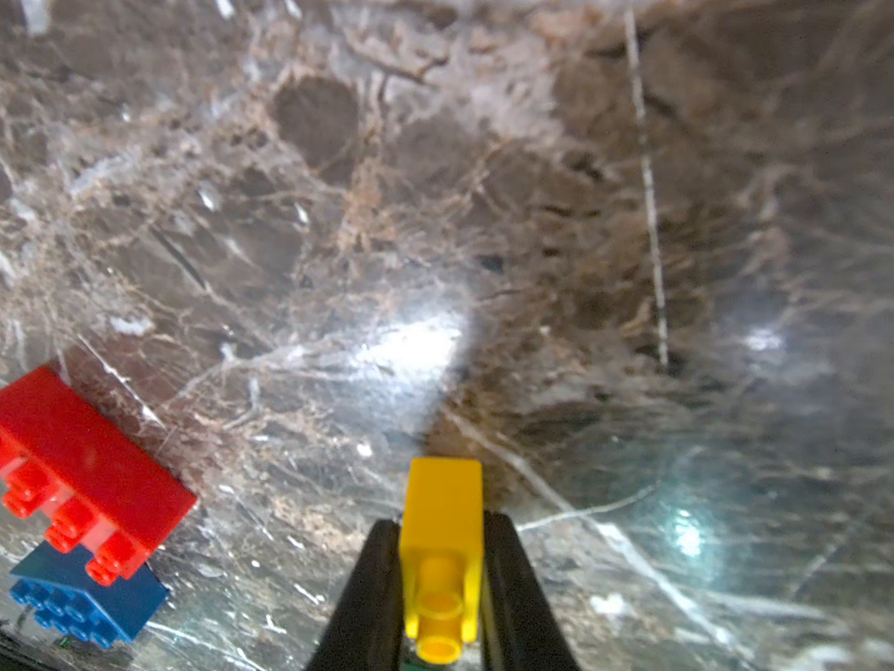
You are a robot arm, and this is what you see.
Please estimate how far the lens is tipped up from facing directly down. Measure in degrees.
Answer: 38
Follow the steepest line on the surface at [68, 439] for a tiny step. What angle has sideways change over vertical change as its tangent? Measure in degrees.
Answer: 3
